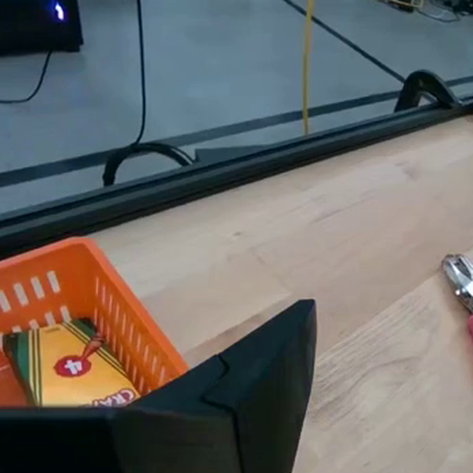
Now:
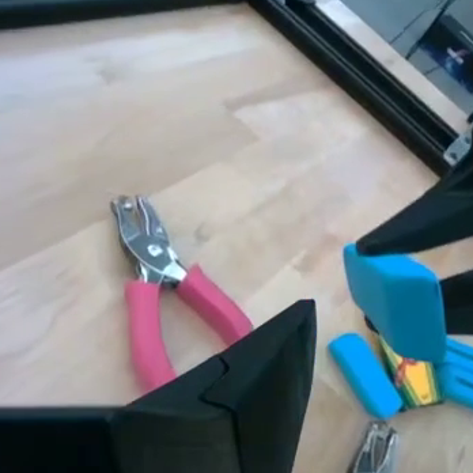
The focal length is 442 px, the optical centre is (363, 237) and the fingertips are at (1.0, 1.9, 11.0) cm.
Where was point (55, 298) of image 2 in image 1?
[425, 324]
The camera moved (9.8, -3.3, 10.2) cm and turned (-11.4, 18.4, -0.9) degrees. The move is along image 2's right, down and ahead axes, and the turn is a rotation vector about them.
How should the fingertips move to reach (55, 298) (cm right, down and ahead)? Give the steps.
Match in image 1: (425, 324)
Lens distortion: small
Without the rotation = (425, 324) rotated by (11.4, -18.4, 0.9) degrees = (281, 234)
Shift in x = 281 - 55 = 226 px
Pixels from centre = 281 - 363 = -82 px
Depth = (focal length * move right - pixels from centre * move ahead) / shift = (442 * 9.8 - (-82) * 10.2) / 226 = (4331.6 - (-836.4)) / 226 = 5168 / 226 = 22.9 cm
Right of the camera ≈ -16.2 cm
Down from the camera ≈ 3.2 cm
Offset = (right, down, depth) - fingertips = (-16.2, 3.2, 22.9) - (1.0, 1.9, 11.0) = (-17.2, 1.3, 11.9) cm
Between the fingers? no
